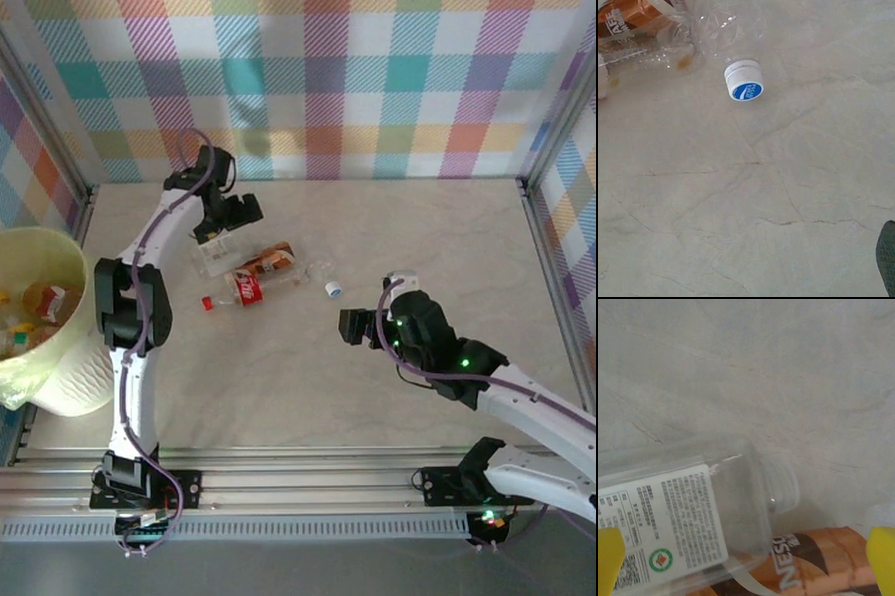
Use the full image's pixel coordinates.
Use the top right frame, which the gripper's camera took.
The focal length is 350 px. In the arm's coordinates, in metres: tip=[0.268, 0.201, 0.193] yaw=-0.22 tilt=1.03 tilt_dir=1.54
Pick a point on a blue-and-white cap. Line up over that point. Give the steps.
Blue-and-white cap: pixel (744, 81)
Spot straight below the gripper: (785, 288)
Offset right in the image ≈ -0.008 m
Offset up in the image ≈ 0.148 m
Image right, in the arm's axes = (cos(yaw), sin(yaw)) = (cos(-0.22), sin(-0.22)) = (0.976, -0.218)
Image up, in the arm's axes = (-sin(yaw), cos(yaw)) = (0.218, 0.976)
Move = offset right × image right + offset up × image up = -0.008 × (0.976, -0.218) + 0.148 × (0.218, 0.976) = (0.024, 0.146) m
Target = tip + move = (0.268, 0.201) + (0.024, 0.146) = (0.292, 0.347) m
Length of the move = √(0.024² + 0.146²) = 0.148 m
Lined up before moving (within 0.02 m)? 0.148 ≥ 0.02, so no
